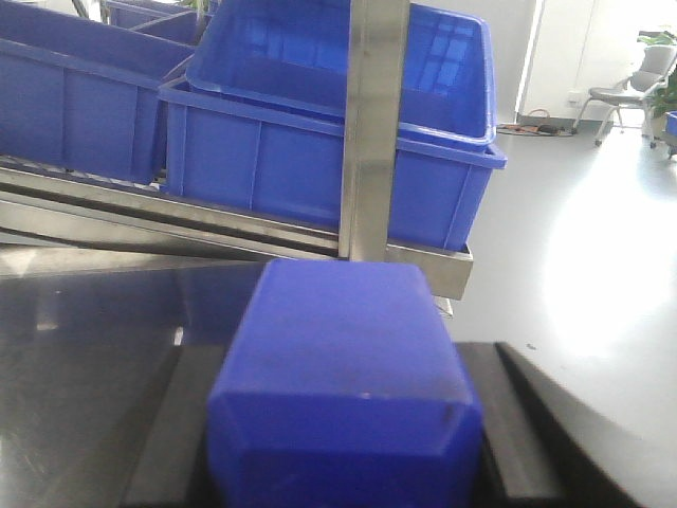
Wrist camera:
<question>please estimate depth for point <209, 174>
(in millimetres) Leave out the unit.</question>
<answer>724</answer>
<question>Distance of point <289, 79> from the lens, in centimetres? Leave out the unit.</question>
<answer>95.0</answer>
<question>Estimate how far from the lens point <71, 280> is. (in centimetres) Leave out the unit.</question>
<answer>63.2</answer>
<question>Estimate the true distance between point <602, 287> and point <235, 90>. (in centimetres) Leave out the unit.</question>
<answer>209.3</answer>
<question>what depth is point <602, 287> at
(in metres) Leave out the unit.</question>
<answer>2.301</answer>
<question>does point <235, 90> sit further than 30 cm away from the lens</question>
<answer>yes</answer>
